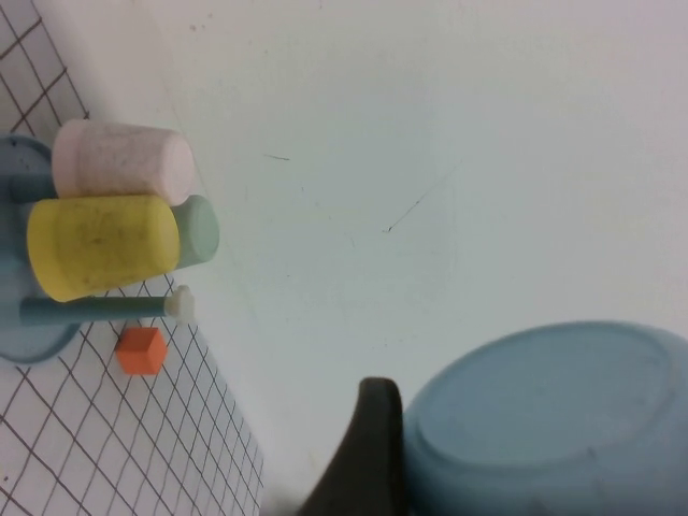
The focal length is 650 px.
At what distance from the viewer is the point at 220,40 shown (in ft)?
2.171

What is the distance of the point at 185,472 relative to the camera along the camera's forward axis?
2.857 ft

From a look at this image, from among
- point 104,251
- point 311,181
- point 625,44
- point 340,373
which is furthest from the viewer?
point 340,373

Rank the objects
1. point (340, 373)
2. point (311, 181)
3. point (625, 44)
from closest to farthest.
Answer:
point (625, 44) → point (311, 181) → point (340, 373)

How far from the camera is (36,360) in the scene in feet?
1.923

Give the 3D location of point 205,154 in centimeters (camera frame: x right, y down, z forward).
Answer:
(-16.1, -12.6, 74.7)

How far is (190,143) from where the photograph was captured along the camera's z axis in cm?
74.1

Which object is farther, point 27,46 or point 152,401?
point 152,401

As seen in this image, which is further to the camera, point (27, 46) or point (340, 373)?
point (340, 373)

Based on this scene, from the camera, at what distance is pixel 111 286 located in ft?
1.698

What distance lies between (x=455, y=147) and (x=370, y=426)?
0.633 metres

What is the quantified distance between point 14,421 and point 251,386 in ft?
1.560

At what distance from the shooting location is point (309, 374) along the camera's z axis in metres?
0.972

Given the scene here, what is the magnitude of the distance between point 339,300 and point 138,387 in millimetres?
269

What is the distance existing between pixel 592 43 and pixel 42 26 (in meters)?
0.535

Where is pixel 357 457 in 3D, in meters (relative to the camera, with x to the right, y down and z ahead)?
(0.001, 0.026, 0.087)

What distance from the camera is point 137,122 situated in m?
0.735

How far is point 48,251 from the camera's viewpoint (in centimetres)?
48.7

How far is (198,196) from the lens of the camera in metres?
0.605

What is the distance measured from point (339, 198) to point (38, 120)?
0.320 meters

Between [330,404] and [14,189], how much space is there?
0.580 metres

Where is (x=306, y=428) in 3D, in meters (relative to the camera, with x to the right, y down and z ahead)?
(-0.065, 0.267, 1.063)

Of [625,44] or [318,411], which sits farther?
[318,411]
